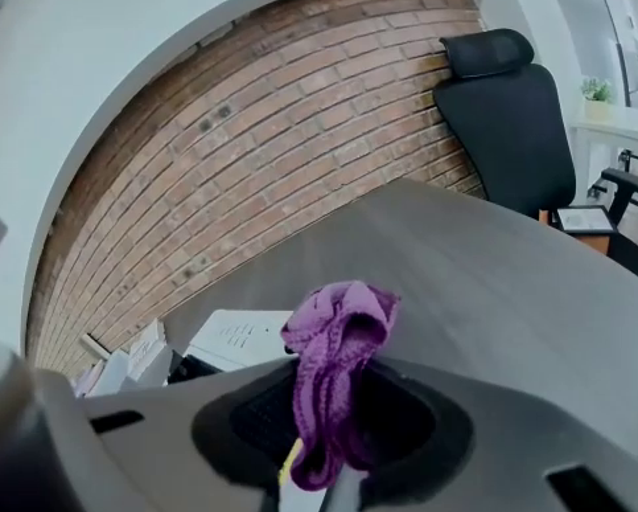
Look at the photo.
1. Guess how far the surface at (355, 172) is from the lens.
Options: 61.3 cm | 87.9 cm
61.3 cm
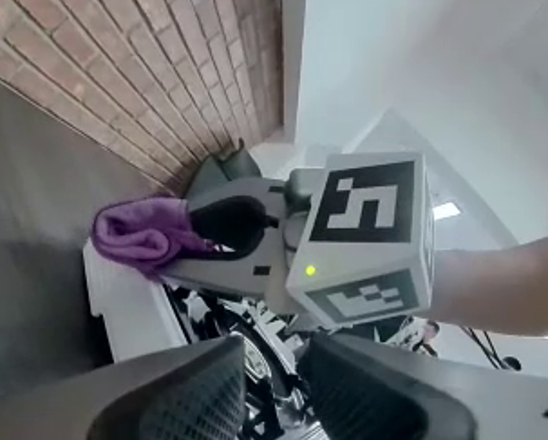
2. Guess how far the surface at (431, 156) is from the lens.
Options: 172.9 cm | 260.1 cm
172.9 cm
